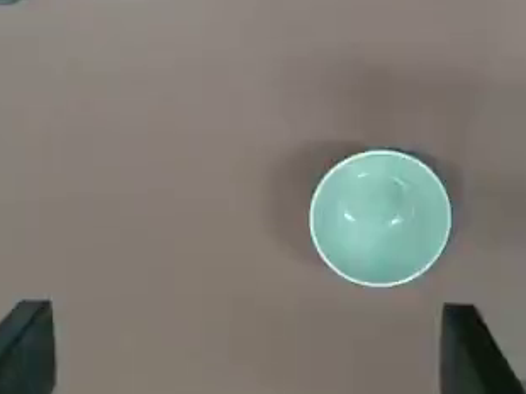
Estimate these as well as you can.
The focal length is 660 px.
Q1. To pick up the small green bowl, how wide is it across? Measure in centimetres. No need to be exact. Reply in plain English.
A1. Close to 12 cm.

